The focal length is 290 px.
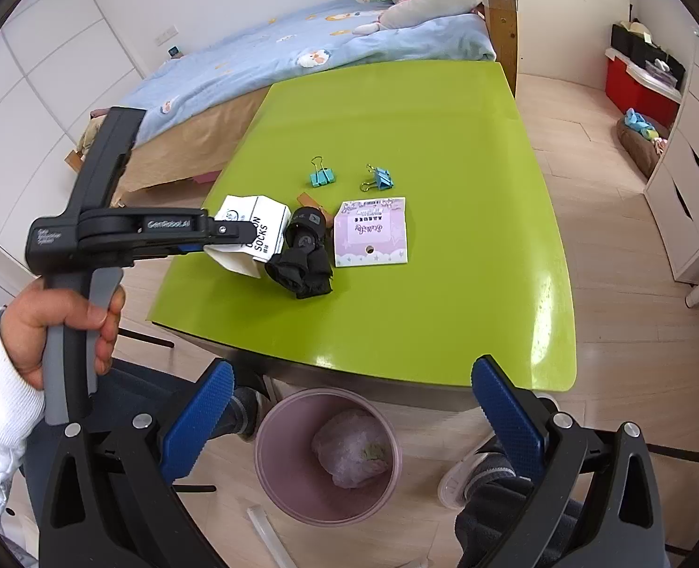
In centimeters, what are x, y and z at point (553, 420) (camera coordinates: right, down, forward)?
(6.0, 4.1, 6.3)

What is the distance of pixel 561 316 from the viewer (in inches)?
7.45

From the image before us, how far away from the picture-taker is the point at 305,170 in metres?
0.34

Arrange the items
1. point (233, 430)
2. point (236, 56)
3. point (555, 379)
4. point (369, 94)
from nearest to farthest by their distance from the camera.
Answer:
point (555, 379)
point (369, 94)
point (233, 430)
point (236, 56)

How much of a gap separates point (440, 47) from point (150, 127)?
36.17 inches

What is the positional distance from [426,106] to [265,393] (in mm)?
608

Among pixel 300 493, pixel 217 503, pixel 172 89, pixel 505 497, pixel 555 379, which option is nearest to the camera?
pixel 555 379

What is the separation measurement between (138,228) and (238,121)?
71.7 centimetres

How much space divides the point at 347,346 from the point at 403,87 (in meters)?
0.42

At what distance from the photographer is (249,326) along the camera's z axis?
0.25 metres

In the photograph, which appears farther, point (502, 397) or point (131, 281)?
point (131, 281)

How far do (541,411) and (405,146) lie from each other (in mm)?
323

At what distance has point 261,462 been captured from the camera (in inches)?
13.78

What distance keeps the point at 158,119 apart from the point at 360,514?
3.704ft

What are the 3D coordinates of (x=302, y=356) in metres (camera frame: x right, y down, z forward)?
(-0.038, 0.059, 0.226)

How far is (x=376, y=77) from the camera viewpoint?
17.10 inches

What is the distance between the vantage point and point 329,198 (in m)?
0.30

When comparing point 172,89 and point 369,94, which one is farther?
point 172,89

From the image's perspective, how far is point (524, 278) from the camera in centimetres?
21.0

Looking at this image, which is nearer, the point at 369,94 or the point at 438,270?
the point at 438,270

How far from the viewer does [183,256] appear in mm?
324

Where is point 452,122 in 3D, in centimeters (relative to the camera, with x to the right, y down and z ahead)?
(13.7, -21.3, 32.3)

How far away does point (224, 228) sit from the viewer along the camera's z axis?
19.5 centimetres
